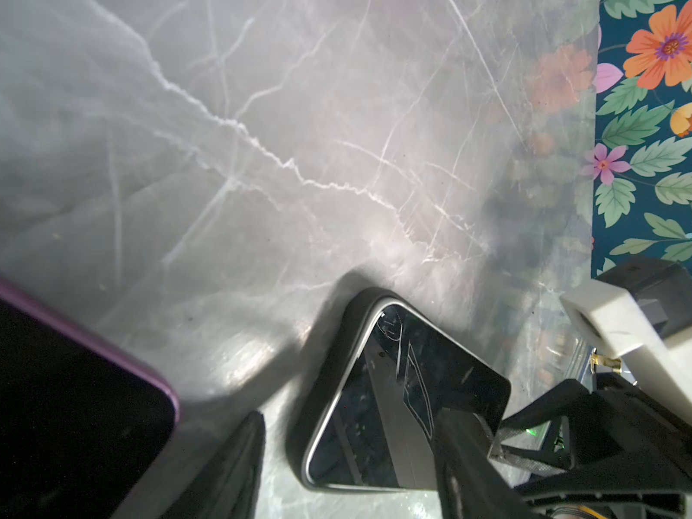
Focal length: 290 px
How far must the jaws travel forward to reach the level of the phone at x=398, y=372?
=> approx. 3.2 cm
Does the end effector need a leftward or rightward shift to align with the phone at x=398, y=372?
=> right
